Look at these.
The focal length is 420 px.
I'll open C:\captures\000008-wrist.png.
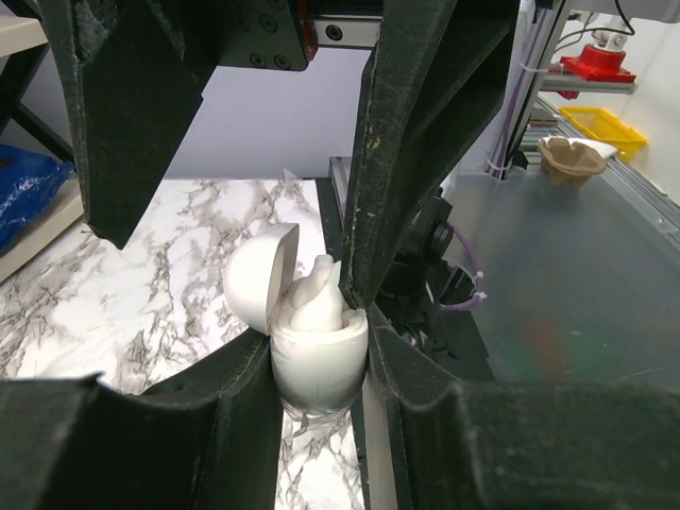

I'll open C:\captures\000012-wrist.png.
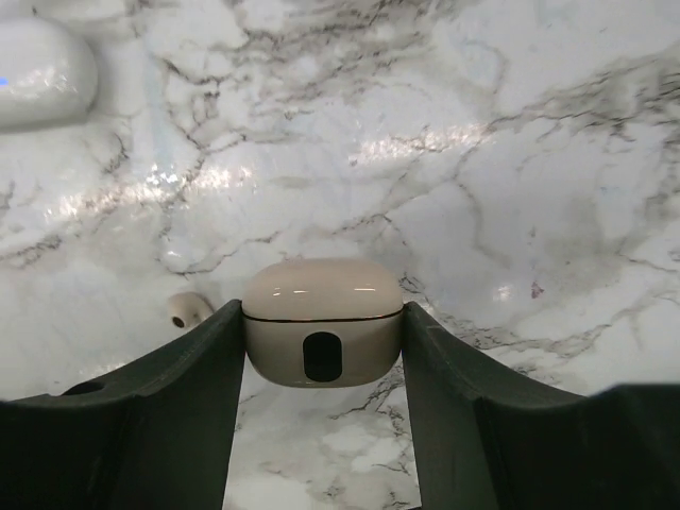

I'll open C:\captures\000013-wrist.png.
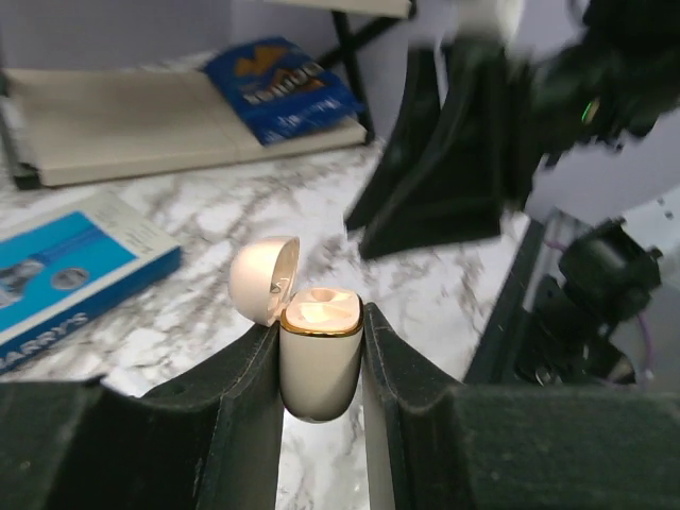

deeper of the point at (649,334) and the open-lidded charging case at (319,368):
The point at (649,334).
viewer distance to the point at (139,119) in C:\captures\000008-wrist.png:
5 inches.
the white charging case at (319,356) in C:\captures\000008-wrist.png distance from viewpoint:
4 inches.
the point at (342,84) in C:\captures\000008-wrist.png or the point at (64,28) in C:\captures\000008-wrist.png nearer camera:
The point at (64,28) in C:\captures\000008-wrist.png.
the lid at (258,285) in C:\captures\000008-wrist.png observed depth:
4 inches.
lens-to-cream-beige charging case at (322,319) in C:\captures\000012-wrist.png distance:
5 inches.
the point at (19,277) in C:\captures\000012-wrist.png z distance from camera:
8 inches.
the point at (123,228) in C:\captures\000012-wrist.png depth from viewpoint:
8 inches.
